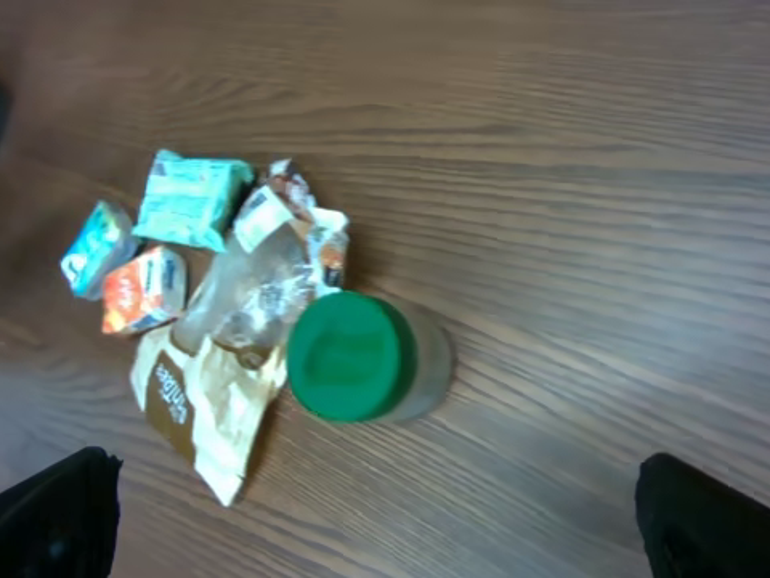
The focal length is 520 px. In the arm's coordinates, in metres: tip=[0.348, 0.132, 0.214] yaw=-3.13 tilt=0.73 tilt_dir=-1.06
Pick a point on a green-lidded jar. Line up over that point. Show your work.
Green-lidded jar: pixel (371, 360)
Where the gripper would land: (546, 418)
Offset right in the image ≈ -0.072 m
Offset up in the image ≈ 0.030 m
Image right, in the arm's axes = (cos(yaw), sin(yaw)) = (cos(-3.13), sin(-3.13)) = (-1.000, -0.012)
Image up, in the arm's axes = (-sin(yaw), cos(yaw)) = (0.012, -1.000)
Move = offset right × image right + offset up × image up = -0.072 × (-1.000, -0.012) + 0.030 × (0.012, -1.000) = (0.072, -0.029) m
New position = tip + move = (0.348, 0.132) + (0.072, -0.029) = (0.420, 0.103) m
Length of the move = √(0.072² + (-0.029)²) = 0.078 m
Lined up before the move (within 0.02 m)? 0.078 ≥ 0.02, so no
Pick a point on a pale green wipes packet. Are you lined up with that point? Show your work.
Pale green wipes packet: pixel (193, 187)
Where the gripper would land: (546, 418)
Offset right in the image ≈ -0.257 m
Offset up in the image ≈ 0.172 m
Image right, in the arm's axes = (cos(yaw), sin(yaw)) = (cos(-3.13), sin(-3.13)) = (-1.000, -0.012)
Image up, in the arm's axes = (-sin(yaw), cos(yaw)) = (0.012, -1.000)
Move = offset right × image right + offset up × image up = -0.257 × (-1.000, -0.012) + 0.172 × (0.012, -1.000) = (0.259, -0.169) m
New position = tip + move = (0.348, 0.132) + (0.259, -0.169) = (0.607, -0.037) m
Length of the move = √(0.259² + (-0.169)²) = 0.309 m
Lined up (within 0.02 m)? 0.309 ≥ 0.02, so no
